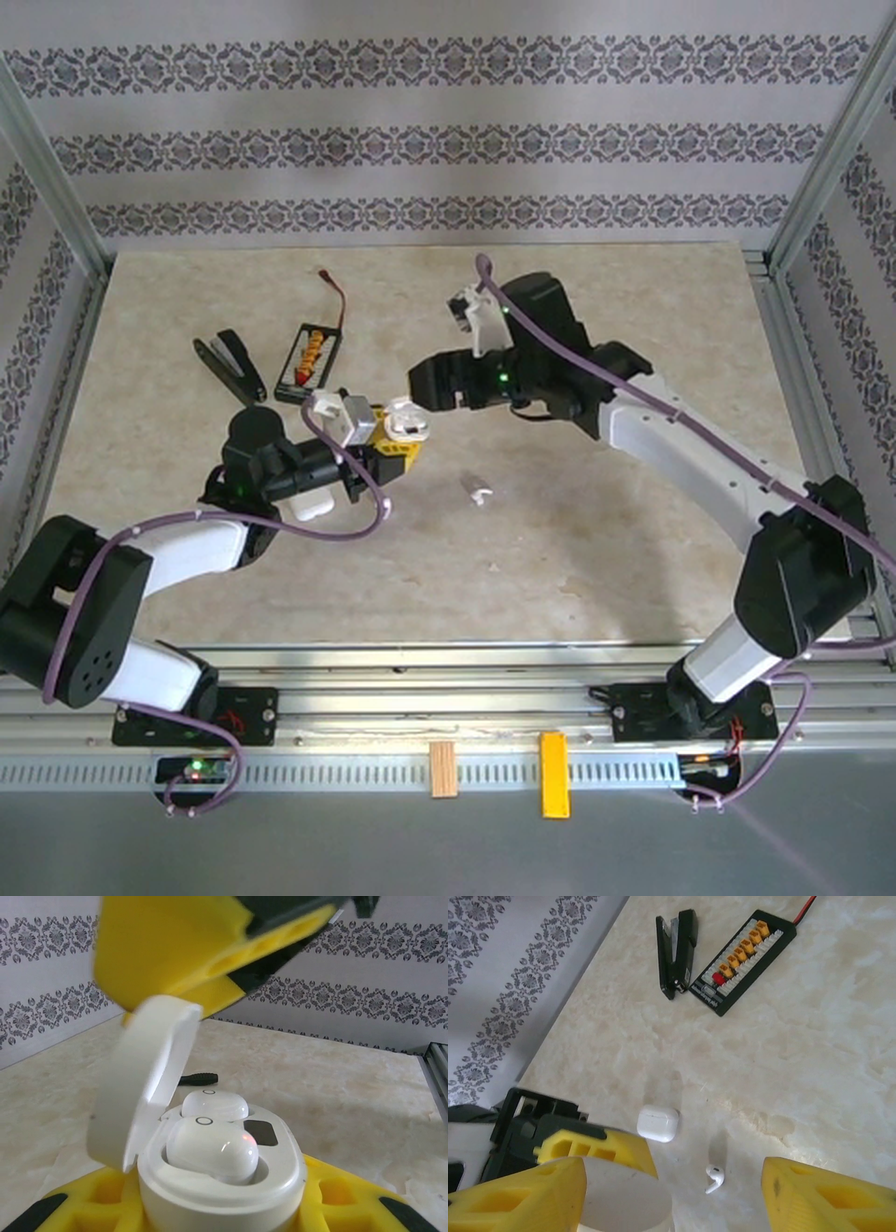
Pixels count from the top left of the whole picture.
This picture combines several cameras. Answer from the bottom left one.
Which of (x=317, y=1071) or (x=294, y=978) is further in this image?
(x=294, y=978)

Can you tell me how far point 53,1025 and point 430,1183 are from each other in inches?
26.55

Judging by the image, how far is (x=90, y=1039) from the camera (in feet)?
1.993

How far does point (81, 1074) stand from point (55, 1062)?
0.076m

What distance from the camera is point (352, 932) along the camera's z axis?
0.584m

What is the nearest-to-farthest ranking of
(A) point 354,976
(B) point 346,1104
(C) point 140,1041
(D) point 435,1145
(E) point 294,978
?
(C) point 140,1041 → (D) point 435,1145 → (B) point 346,1104 → (A) point 354,976 → (E) point 294,978

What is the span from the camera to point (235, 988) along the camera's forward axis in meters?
0.146

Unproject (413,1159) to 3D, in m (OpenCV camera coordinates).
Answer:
(0.237, 0.114, 0.332)

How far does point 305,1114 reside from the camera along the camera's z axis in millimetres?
404

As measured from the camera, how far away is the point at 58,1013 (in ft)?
1.883

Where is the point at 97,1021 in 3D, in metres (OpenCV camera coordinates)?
(-0.299, -0.111, 0.673)

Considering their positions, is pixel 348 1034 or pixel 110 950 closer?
pixel 110 950

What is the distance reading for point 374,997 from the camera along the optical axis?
2.043 feet

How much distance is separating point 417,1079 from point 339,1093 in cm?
16.4

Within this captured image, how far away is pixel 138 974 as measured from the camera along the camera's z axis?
63 millimetres

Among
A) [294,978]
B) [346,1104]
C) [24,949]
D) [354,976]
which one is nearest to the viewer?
[346,1104]

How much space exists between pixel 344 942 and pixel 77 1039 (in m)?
0.624

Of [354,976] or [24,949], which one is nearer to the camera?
[24,949]

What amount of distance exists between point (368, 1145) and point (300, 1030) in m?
0.428

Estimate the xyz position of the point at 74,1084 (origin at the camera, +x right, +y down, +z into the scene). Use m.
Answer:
(-0.242, 0.029, 0.457)

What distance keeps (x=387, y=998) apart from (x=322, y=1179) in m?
0.676

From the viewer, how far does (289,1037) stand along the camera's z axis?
2.083 feet

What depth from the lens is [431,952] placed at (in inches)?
21.52
